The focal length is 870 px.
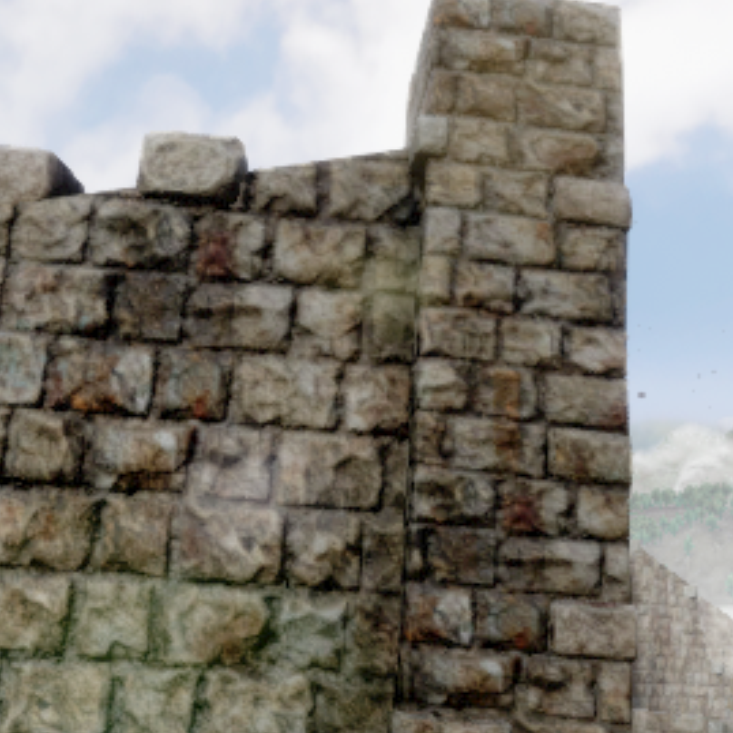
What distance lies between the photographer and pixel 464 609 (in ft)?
16.3

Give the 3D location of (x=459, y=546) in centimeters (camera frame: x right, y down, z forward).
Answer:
(53, 104, 504)

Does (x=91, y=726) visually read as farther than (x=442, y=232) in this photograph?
No

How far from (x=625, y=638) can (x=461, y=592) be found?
0.96m

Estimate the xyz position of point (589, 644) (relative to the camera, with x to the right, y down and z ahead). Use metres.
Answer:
(1.25, 1.57, 4.97)

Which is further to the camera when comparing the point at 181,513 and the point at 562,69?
the point at 562,69

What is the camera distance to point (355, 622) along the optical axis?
16.8 feet

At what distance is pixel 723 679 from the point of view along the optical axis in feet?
117

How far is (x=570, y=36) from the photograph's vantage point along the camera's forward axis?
19.7 ft

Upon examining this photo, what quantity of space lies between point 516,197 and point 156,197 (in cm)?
233

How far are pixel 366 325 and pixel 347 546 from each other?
1.40 m

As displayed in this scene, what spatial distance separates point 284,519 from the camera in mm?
5242

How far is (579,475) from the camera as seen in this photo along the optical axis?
17.0 feet

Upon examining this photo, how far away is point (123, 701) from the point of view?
4879mm

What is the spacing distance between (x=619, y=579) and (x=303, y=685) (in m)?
1.93

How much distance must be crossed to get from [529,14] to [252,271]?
260 centimetres

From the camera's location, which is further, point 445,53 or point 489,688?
point 445,53

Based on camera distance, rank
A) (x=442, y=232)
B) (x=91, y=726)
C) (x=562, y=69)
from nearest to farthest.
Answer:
(x=91, y=726)
(x=442, y=232)
(x=562, y=69)

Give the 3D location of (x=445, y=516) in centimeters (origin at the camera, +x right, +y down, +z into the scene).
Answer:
(45, 87, 508)

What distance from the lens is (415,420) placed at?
17.2ft

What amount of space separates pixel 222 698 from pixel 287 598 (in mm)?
669

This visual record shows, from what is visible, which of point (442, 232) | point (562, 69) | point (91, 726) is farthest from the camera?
point (562, 69)

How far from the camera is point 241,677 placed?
4.99m
